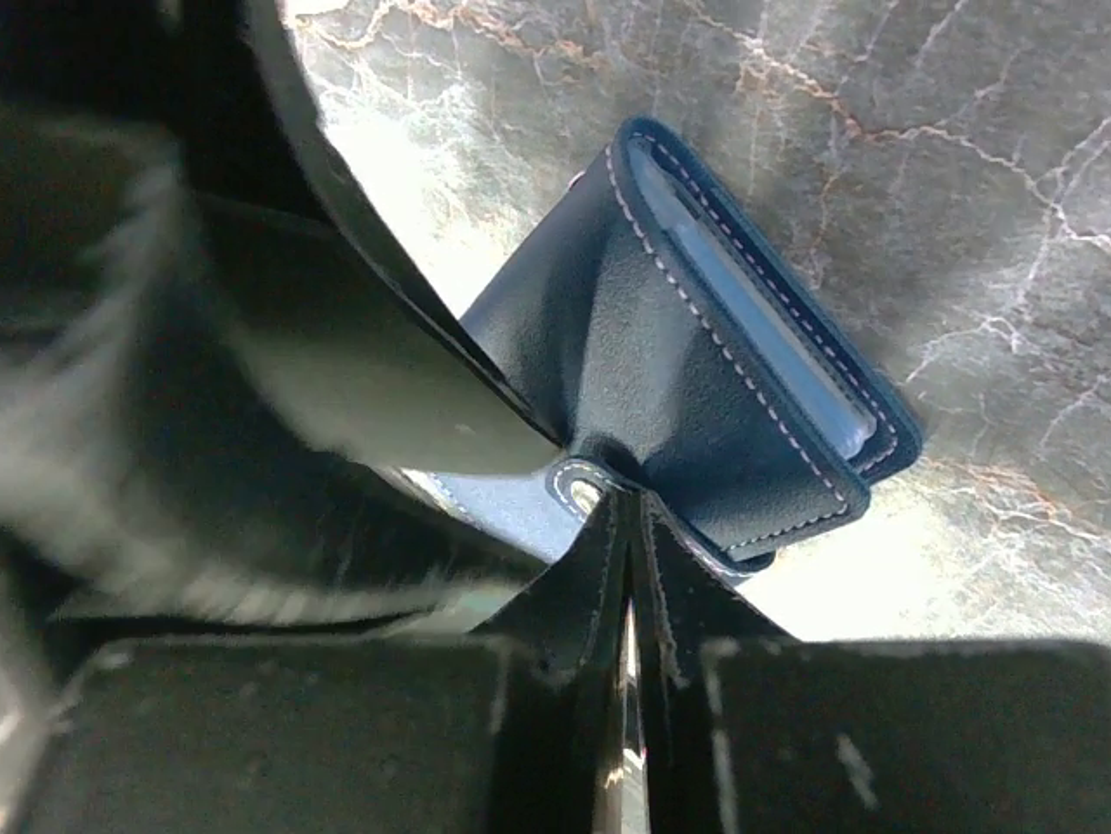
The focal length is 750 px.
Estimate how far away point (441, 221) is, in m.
0.170
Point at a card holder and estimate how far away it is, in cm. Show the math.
Pixel: (650, 325)
Edges: (507, 264), (794, 542)
Span in pixels = sqrt((794 - 507)**2 + (542 - 264)**2) = 400 px
True span ~ 7.7 cm
Depth = focal length * true span / span in pixels = 750 * 7.7 / 400 = 14.4 cm
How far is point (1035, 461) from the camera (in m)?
0.119
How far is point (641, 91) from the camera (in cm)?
12.7
